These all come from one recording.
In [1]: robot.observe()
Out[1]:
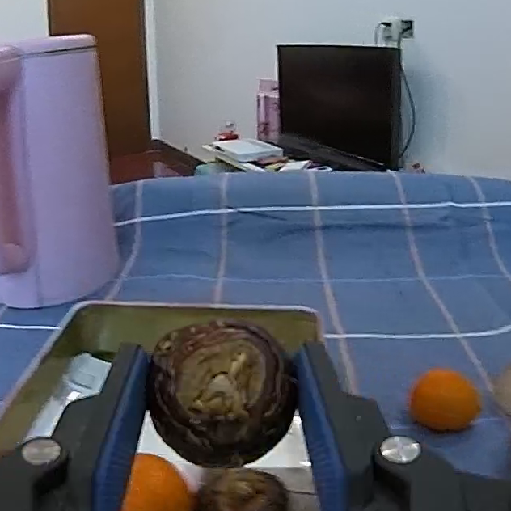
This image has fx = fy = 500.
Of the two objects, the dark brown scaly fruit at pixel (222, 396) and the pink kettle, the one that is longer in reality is the pink kettle.
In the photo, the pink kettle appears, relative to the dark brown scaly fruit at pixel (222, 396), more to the left.
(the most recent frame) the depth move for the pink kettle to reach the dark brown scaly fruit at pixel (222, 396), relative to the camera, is closer
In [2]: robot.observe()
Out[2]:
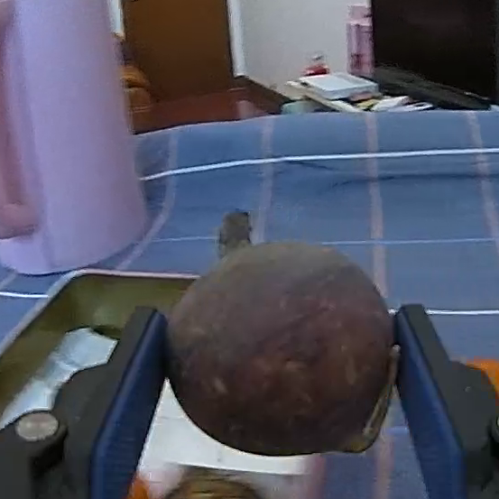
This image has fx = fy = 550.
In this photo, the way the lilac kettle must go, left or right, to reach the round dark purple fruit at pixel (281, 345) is right.
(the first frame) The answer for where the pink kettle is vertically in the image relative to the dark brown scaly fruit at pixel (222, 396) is up.
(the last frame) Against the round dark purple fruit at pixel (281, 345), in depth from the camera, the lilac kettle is farther.
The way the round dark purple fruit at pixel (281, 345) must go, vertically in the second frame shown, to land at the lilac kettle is up.
